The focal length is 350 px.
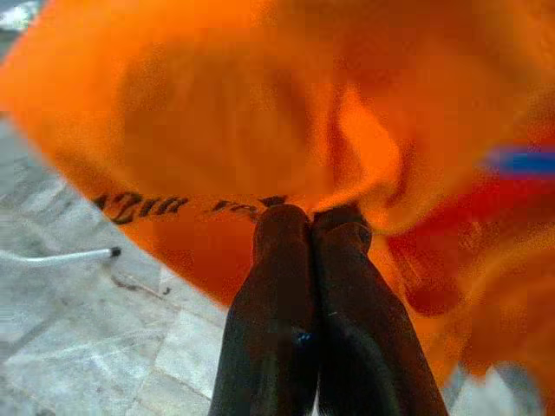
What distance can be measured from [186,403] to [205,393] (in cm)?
4.5

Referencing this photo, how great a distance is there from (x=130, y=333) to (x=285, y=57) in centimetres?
90.4

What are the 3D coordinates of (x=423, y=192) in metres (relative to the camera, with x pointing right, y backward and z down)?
(0.035, -0.087, -0.003)

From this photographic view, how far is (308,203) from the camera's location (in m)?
0.092

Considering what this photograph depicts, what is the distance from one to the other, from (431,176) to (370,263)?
0.092 ft

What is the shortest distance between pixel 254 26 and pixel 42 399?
920mm

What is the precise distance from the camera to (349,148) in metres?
0.083

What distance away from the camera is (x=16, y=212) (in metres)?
1.020

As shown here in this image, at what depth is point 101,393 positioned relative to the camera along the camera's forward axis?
2.423 ft

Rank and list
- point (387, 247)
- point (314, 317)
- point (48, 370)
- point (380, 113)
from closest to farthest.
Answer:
1. point (314, 317)
2. point (380, 113)
3. point (387, 247)
4. point (48, 370)

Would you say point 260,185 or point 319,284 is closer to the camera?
point 319,284

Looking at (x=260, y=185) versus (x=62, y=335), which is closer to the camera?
(x=260, y=185)

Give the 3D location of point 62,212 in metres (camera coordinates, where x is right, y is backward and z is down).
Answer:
(-0.655, -1.049, 0.021)

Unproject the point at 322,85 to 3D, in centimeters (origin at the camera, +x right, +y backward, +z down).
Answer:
(0.9, -7.7, -2.6)

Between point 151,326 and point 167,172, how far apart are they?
0.866 metres

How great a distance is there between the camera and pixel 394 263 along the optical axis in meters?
0.119

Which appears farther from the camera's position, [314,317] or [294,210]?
[294,210]

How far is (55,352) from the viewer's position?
783 millimetres

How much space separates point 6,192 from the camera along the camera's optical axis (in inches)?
42.10

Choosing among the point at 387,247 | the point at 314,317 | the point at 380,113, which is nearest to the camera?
the point at 314,317

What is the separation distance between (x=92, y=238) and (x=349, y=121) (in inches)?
42.46

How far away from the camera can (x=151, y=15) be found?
2.66 inches

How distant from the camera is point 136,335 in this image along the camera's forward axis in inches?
32.71
